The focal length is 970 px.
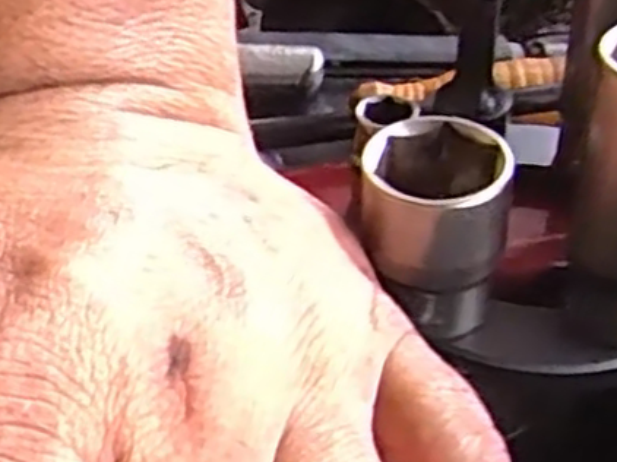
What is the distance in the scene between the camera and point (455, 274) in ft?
0.615

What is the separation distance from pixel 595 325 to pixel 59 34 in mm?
117

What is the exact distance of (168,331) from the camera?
13.9 centimetres

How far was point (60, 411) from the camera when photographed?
5.01 inches

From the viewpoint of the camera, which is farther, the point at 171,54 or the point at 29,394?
the point at 171,54

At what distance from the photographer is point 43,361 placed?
129 millimetres

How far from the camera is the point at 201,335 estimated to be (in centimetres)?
14.1

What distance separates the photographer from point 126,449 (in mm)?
130

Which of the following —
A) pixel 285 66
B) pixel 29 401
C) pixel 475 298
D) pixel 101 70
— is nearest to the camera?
pixel 29 401

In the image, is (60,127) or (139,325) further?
(60,127)

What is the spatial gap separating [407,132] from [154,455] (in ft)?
0.304

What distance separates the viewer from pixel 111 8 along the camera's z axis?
0.553ft

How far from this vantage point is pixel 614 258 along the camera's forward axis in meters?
0.186

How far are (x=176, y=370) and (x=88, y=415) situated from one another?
0.014 metres

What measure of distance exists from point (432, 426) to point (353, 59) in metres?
0.195

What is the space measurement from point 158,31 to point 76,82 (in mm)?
18

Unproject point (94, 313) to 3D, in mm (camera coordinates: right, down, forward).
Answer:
(-30, 11, 134)

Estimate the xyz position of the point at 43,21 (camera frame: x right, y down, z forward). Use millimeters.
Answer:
(-45, -36, 162)

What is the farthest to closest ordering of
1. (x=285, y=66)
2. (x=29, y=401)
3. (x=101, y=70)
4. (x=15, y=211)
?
(x=285, y=66)
(x=101, y=70)
(x=15, y=211)
(x=29, y=401)

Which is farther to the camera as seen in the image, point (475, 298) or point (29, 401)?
point (475, 298)

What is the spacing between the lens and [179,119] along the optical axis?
18.0cm

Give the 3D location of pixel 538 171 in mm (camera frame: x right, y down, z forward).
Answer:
(59, -15, 249)
